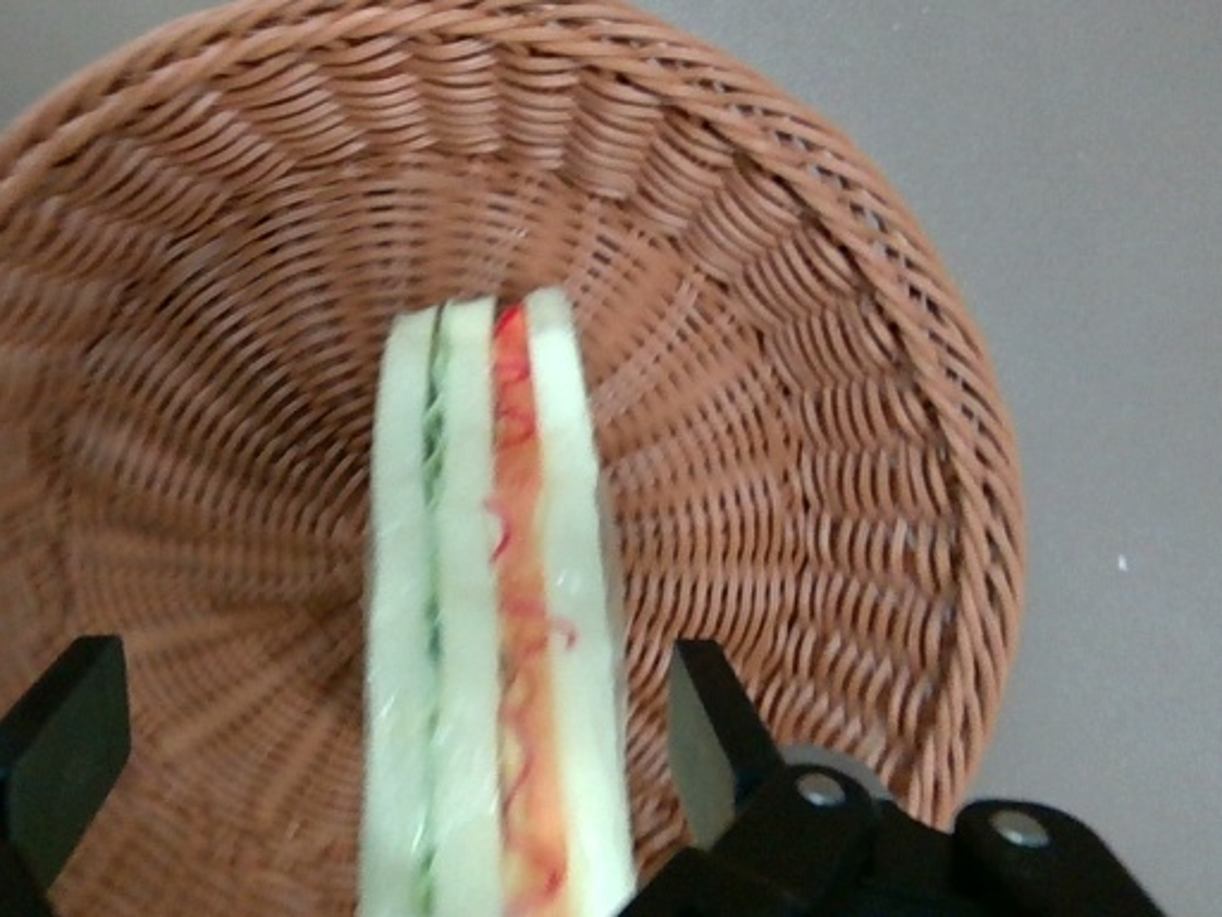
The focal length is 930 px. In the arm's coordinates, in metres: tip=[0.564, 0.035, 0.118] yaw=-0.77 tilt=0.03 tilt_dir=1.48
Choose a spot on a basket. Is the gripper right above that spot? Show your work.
Basket: pixel (184, 249)
Where the gripper would land: (419, 580)
Gap right in the image ≈ -0.068 m
Gap up in the image ≈ 0.068 m
Image right, in the arm's axes = (cos(yaw), sin(yaw)) = (cos(-0.77), sin(-0.77)) = (0.718, -0.696)
Image up, in the arm's axes = (-sin(yaw), cos(yaw)) = (0.696, 0.718)
Move = gap right * image right + gap up * image up = -0.068 * (0.718, -0.696) + 0.068 * (0.696, 0.718) = (-0.001, 0.096) m
Goal = tip + move = (0.564, 0.035) + (-0.001, 0.096) = (0.563, 0.131) m
Length of the move = sqrt((-0.001)^2 + 0.096^2) = 0.096 m
Lined up (within 0.02 m)? 0.096 >= 0.02, so no
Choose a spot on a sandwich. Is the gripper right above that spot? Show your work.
Sandwich: pixel (492, 607)
Where the gripper would land: (419, 580)
Gap right in the image ≈ 0.016 m
Gap up in the image ≈ -0.003 m
Image right, in the arm's axes = (cos(yaw), sin(yaw)) = (cos(-0.77), sin(-0.77)) = (0.718, -0.696)
Image up, in the arm's axes = (-sin(yaw), cos(yaw)) = (0.696, 0.718)
Move = gap right * image right + gap up * image up = 0.016 * (0.718, -0.696) + (-0.003) * (0.696, 0.718) = (0.009, -0.013) m
Goal = tip + move = (0.564, 0.035) + (0.009, -0.013) = (0.573, 0.022) m
Length of the move = sqrt(0.009^2 + (-0.013)^2) = 0.016 m
Lined up (within 0.02 m)? 0.016 < 0.02, so yes
